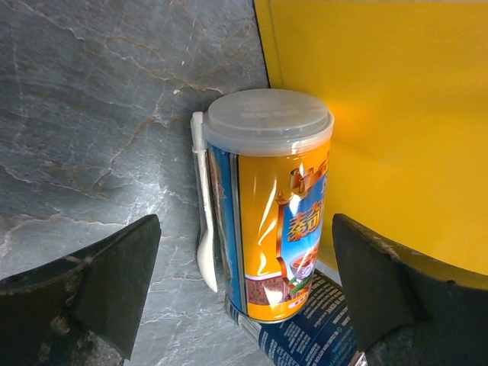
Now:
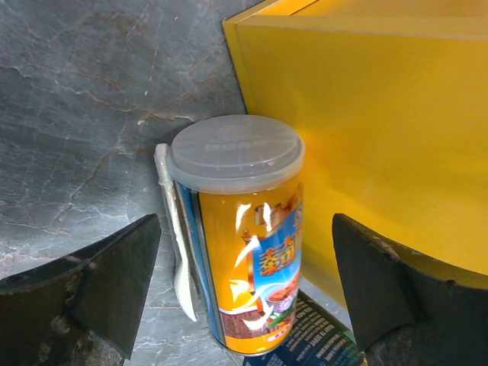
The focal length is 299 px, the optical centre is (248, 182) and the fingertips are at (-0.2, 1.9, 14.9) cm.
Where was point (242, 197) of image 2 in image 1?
[280, 160]
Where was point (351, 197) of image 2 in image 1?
[381, 165]
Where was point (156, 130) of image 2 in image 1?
[189, 101]
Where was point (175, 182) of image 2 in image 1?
[210, 149]
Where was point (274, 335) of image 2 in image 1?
[295, 302]
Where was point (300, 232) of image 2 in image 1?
[324, 200]
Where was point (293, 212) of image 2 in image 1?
[321, 178]
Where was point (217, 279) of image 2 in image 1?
[247, 244]
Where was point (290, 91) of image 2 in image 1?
[318, 65]
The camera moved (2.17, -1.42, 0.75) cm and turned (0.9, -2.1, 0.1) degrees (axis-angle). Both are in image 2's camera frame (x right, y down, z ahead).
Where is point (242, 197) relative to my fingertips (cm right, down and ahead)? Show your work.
Same point in image 1: (280, 160)
Lens distortion: small
With the camera's turn undone = (280, 160) rotated by (-0.9, 2.1, -0.1) degrees = (291, 165)
Shift in x = 291 - 242 = 49 px
Pixels from centre = 291 - 248 = 43 px
Depth = (focal length · move right - pixels from centre · move ahead) / shift = (299 · 2.17 - 43 · 0.75) / 49 = (648.83 - 32.25) / 49 = 616.58 / 49 = 12.6 cm
Right of the camera = (x - centre x) · depth / focal length = (242 - 248) · 12.6 / 299 = -0.3 cm
Down from the camera = (y - centre y) · depth / focal length = (197 - 182) · 12.6 / 299 = 0.6 cm
From the fingertips = (right, down, depth) - fingertips = (-0.3, 0.6, 12.6) - (-0.2, 1.9, 14.9) = (-0.1, -1.3, -2.3) cm
Would the fingertips close on that exact spot? no
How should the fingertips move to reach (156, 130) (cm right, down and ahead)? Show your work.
Same point in image 1: (189, 101)
Lens distortion: small
With the camera's turn undone = (189, 101) rotated by (-0.9, 2.1, -0.1) degrees = (200, 107)
Shift in x = 200 - 156 = 44 px
Pixels from centre = 200 - 248 = -48 px
Depth = (focal length · move right - pixels from centre · move ahead) / shift = (299 · 2.17 - (-48) · 0.75) / 44 = (648.83 - (-36)) / 44 = 684.83 / 44 = 15.6 cm
Right of the camera = (x - centre x) · depth / focal length = (156 - 248) · 15.6 / 299 = -4.8 cm
Down from the camera = (y - centre y) · depth / focal length = (130 - 182) · 15.6 / 299 = -2.7 cm
From the fingertips = (right, down, depth) - fingertips = (-4.8, -2.7, 15.6) - (-0.2, 1.9, 14.9) = (-4.6, -4.6, 0.7) cm
Would the fingertips close on that exact spot? no
